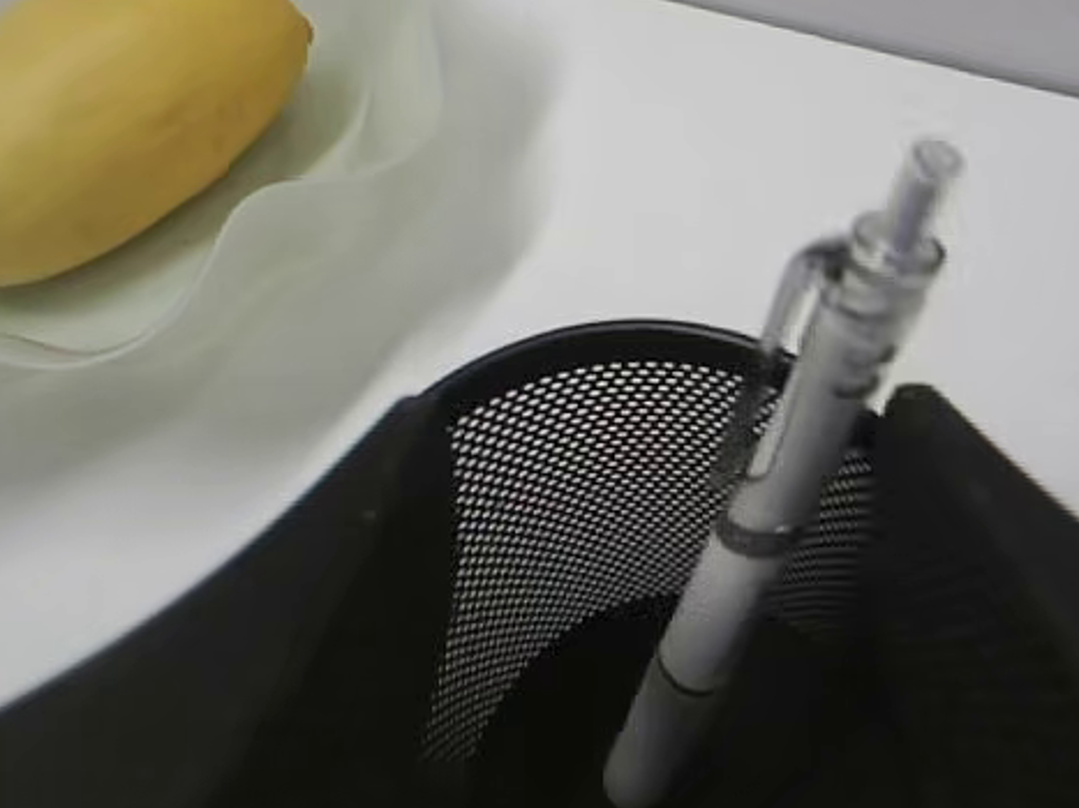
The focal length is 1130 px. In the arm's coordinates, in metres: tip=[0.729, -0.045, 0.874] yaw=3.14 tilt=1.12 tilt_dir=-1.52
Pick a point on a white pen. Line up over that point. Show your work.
White pen: pixel (793, 499)
Where the gripper would land: (688, 586)
Error right in the image ≈ 0.013 m
Error up in the image ≈ 0.002 m
Image right, in the arm's axes = (cos(yaw), sin(yaw)) = (cos(3.14), sin(3.14)) = (-1.000, 0.002)
Image up, in the arm's axes = (-sin(yaw), cos(yaw)) = (-0.002, -1.000)
Move = error right * image right + error up * image up = 0.013 * (-1.000, 0.002) + 0.002 * (-0.002, -1.000) = (-0.013, -0.002) m
Goal = tip + move = (0.729, -0.045) + (-0.013, -0.002) = (0.716, -0.047) m
Length of the move = sqrt((-0.013)^2 + (-0.002)^2) = 0.013 m
Lined up before the move (within 0.02 m)? 0.013 < 0.02, so yes
